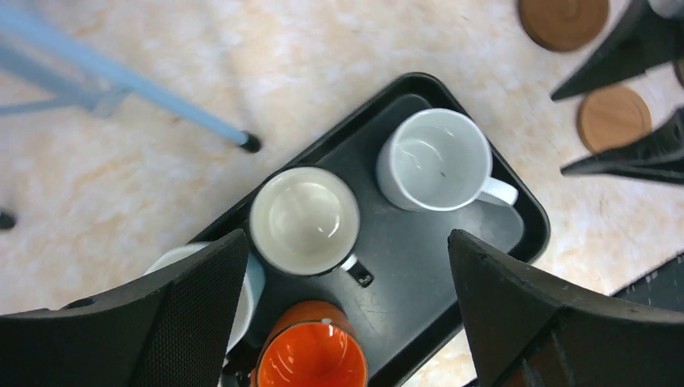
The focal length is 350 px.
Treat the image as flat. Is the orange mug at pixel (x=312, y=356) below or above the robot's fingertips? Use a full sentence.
The orange mug at pixel (x=312, y=356) appears below the robot's fingertips in the image.
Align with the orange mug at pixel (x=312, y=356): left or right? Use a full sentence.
The lateral correction needed for the orange mug at pixel (x=312, y=356) is to the left.
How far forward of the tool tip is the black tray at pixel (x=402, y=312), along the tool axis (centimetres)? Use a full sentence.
The axial distance from the jaws to the black tray at pixel (x=402, y=312) is 6.1 cm.
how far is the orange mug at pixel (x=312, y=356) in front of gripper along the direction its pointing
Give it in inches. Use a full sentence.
In the gripper's forward direction, the gap from the tips to the orange mug at pixel (x=312, y=356) measures 0.7 in.
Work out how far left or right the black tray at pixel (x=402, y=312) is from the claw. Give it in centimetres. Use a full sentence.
Measured left/right from the fingertips, the black tray at pixel (x=402, y=312) sits 5.9 cm to the right.
